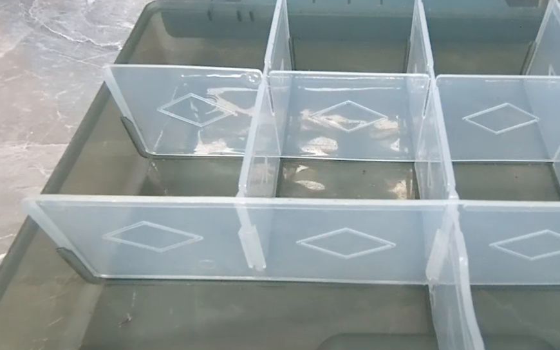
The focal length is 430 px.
Which of the point at (21, 193) or the point at (119, 276) is the shorter distance from the camera?
=> the point at (119, 276)
How far back from the lens is the point at (28, 213)? (in millimetres)
=> approx. 165 mm
What's the range from the camera to the point at (97, 177)? (in millimetres)
=> approx. 200 mm
Identify the one closer to the camera: the point at (405, 62) or the point at (257, 74).
=> the point at (257, 74)
Tell me the distance from the viewpoint to the point at (385, 180). (in millimetres)
=> approx. 216 mm
Checking: how far is the point at (97, 177) from the point at (21, 193)? (in millimetres)
=> approx. 67 mm
What distance separates the point at (28, 213) from the point at (257, 74)? (in millimetres)
=> approx. 93 mm
